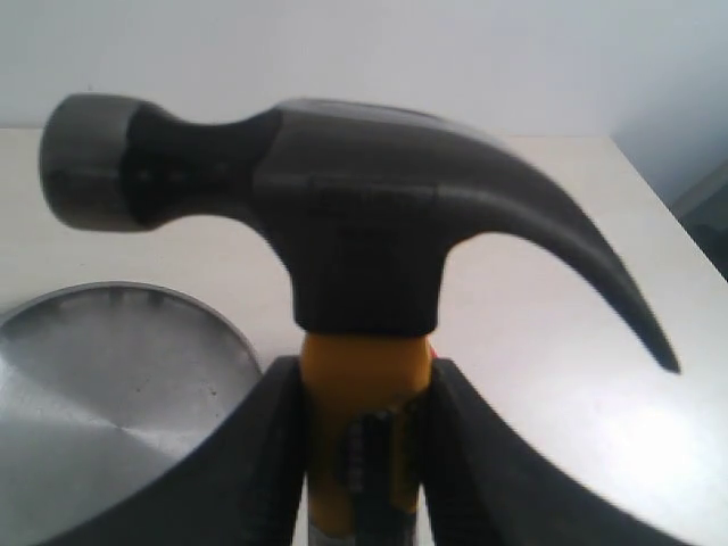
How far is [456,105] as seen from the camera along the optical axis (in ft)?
2.313

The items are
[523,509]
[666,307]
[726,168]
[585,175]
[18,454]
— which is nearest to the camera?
[523,509]

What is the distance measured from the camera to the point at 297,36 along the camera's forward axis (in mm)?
518

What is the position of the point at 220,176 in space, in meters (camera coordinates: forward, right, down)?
(0.085, -0.022, -0.011)

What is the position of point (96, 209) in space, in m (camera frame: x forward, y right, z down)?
(0.087, -0.041, -0.006)

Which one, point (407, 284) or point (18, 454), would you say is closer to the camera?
point (407, 284)

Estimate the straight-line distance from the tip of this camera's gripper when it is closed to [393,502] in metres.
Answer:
0.021

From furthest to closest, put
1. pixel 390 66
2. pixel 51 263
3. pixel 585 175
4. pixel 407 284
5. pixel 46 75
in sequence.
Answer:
1. pixel 585 175
2. pixel 390 66
3. pixel 46 75
4. pixel 51 263
5. pixel 407 284

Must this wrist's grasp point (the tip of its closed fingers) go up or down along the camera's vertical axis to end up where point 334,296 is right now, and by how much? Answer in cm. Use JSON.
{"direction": "up", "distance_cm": 2.4}

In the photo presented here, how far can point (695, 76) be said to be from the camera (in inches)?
34.75

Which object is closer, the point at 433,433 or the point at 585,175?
the point at 433,433

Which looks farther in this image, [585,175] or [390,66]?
[585,175]

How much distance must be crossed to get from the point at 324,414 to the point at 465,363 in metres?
0.455

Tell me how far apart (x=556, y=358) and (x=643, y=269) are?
0.266 metres

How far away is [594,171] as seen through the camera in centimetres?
88.5

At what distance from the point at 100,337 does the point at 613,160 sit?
0.835m

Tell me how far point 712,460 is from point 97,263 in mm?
636

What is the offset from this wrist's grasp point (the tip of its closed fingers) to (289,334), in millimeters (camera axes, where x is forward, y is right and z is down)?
(353, -63, 42)

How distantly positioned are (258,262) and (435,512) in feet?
1.380

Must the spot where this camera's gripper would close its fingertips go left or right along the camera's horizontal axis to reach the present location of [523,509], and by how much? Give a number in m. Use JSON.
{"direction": "right", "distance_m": 0.017}

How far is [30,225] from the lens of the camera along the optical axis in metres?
0.435

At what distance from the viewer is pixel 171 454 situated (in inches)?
14.80

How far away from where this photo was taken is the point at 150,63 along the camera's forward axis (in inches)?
19.01

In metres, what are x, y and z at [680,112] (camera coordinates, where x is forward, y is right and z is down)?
(0.966, 0.544, -0.232)

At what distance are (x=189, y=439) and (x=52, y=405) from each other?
8.9cm

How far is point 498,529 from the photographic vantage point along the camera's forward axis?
0.062 m

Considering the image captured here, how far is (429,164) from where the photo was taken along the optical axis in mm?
85
